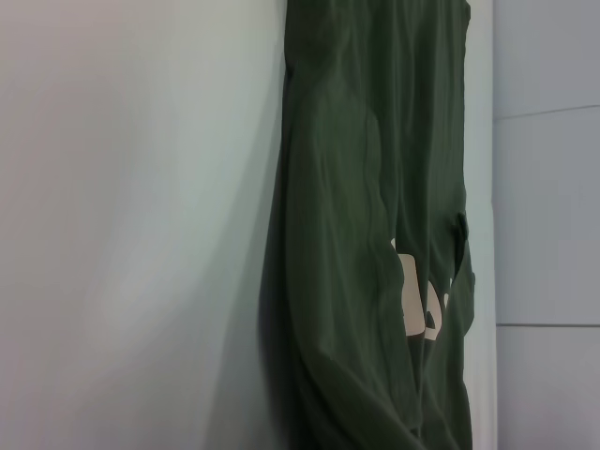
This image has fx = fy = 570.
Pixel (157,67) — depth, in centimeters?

It's roughly 16.9cm from the lens.

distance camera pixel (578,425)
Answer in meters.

About 0.849m.

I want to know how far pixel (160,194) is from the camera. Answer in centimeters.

Maybe 16.7cm.

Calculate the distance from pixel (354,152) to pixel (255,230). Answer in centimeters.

About 10.6cm apart.

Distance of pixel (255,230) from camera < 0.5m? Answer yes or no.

yes

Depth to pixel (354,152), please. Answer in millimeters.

Roughly 301mm from the viewpoint.

